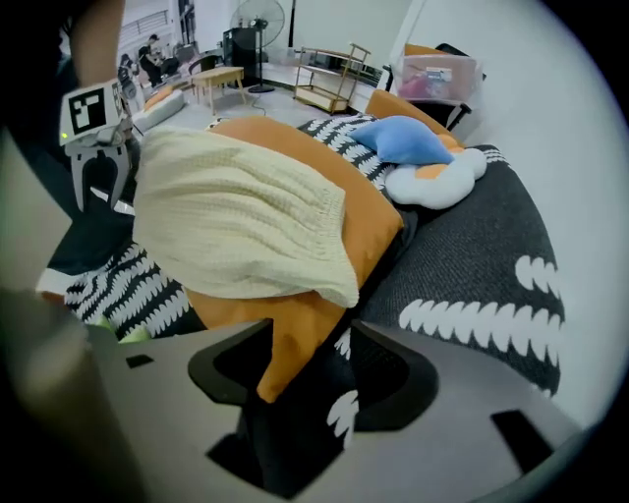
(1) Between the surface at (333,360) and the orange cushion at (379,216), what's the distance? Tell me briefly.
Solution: Best guess: 24.4 centimetres.
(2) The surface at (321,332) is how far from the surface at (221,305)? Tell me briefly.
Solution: Looks like 11.3 centimetres.
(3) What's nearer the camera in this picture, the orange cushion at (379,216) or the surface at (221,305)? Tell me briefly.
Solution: The surface at (221,305), it seems.
